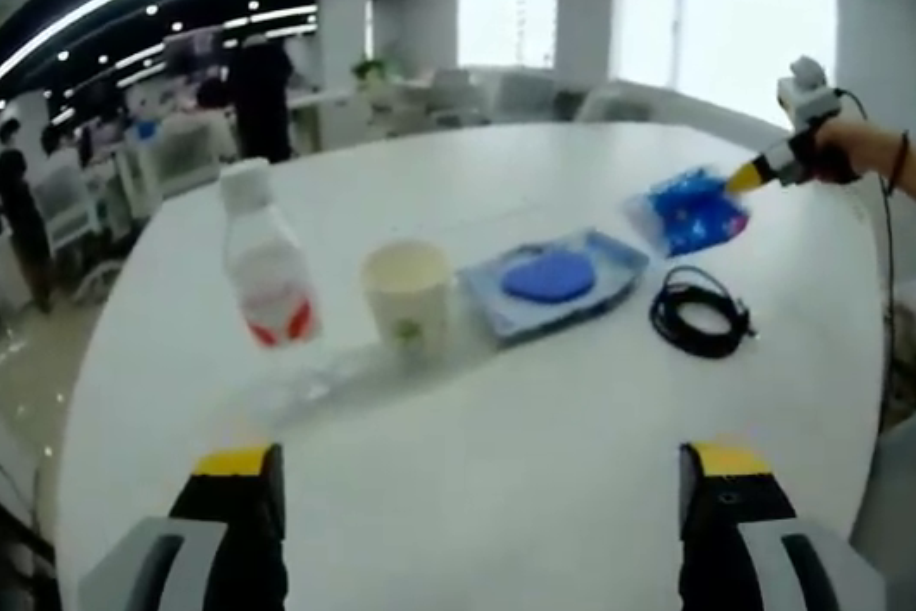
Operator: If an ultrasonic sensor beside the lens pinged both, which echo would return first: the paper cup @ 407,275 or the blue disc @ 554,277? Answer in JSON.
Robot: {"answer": "the paper cup"}
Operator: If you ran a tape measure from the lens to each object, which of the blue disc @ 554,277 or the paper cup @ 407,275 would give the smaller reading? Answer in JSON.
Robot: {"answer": "the paper cup"}
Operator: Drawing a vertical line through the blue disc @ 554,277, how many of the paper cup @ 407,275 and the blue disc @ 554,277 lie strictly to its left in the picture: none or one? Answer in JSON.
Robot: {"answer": "one"}
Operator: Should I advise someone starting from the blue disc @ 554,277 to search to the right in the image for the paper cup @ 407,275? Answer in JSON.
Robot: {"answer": "no"}
